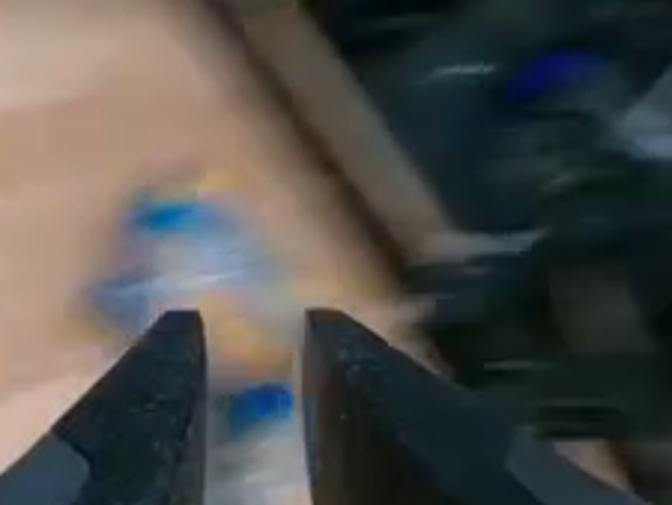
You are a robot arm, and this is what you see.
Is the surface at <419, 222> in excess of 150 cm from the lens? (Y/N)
N
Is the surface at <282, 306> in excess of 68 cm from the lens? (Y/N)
N
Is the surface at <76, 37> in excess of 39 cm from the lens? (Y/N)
Y
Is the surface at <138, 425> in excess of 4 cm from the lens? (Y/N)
Y
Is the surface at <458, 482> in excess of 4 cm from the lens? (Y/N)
Y
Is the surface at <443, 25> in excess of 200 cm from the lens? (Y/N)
Y
